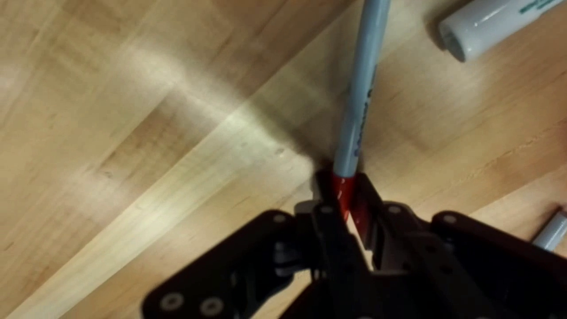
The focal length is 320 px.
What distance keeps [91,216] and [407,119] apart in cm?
18.0

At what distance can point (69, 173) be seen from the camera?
6.74 inches

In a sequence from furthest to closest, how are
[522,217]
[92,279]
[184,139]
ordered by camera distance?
1. [92,279]
2. [522,217]
3. [184,139]

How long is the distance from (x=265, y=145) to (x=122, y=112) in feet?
0.225

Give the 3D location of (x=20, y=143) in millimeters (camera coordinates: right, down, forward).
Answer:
(-131, -8, 161)

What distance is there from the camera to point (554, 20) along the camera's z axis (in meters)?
0.128

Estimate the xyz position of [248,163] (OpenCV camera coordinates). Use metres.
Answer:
(-0.018, 0.002, 0.167)

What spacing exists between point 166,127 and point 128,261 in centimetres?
10.5

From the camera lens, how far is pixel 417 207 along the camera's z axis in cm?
18.1

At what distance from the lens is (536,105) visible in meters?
0.147

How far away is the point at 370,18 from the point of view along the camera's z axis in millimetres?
119

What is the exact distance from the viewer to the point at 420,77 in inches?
5.55

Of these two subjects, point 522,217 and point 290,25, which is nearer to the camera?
point 290,25

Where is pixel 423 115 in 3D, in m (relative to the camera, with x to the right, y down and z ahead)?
(0.065, -0.021, 0.151)

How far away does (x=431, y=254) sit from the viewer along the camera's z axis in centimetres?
9.3

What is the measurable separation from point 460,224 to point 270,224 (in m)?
0.068

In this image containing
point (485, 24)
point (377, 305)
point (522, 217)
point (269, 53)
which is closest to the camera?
point (377, 305)

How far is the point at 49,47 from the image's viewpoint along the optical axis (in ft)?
0.446

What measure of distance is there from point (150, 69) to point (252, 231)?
0.085m

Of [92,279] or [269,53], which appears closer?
[269,53]

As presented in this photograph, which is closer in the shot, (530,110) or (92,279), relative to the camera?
(530,110)

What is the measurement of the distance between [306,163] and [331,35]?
0.063m

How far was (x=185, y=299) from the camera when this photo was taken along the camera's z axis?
0.081 m
